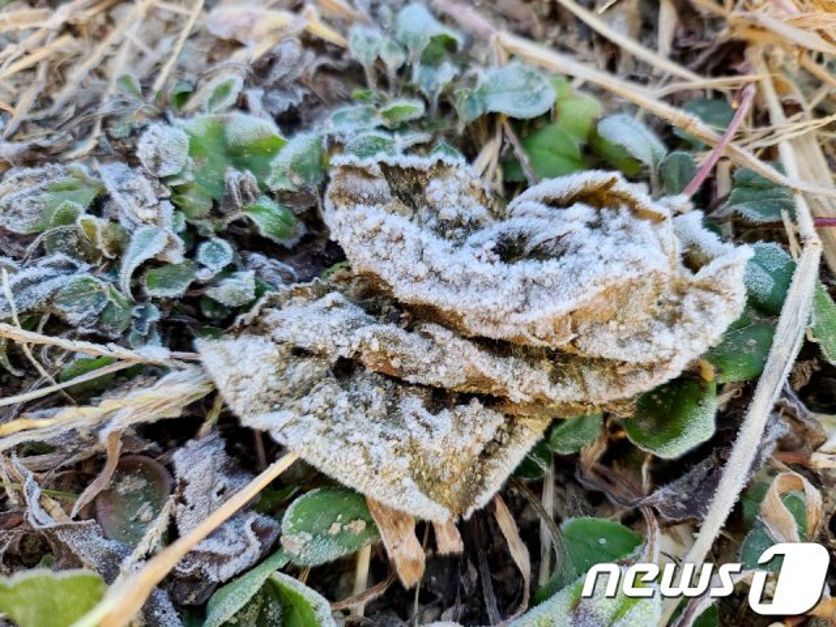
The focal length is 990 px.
the clover-like leaf @ (327,525) range from camera (m):
0.162
point (512,342) distance to camera (m):
0.163
viewer distance to point (608,529) (m):
0.170
